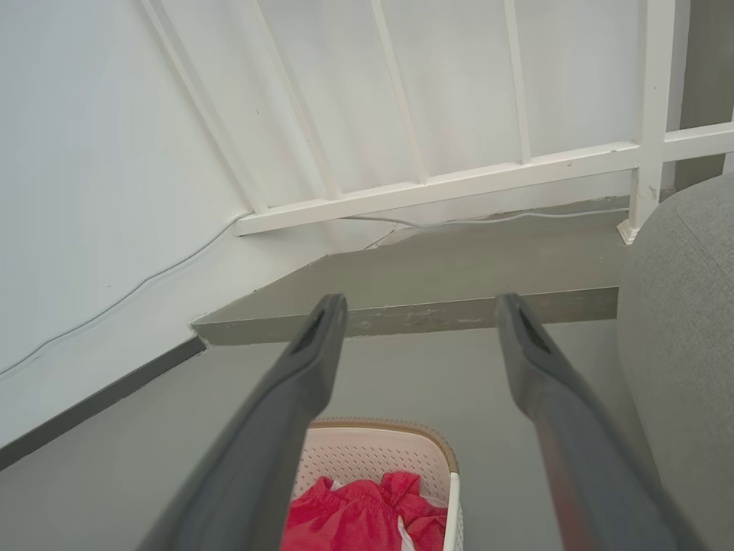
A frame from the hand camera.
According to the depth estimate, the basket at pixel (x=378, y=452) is 472 mm from the camera.
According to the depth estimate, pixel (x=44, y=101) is 671 mm from the camera.
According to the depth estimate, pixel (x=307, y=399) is 82 mm from the camera.
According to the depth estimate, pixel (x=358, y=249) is 1024 mm from the camera.
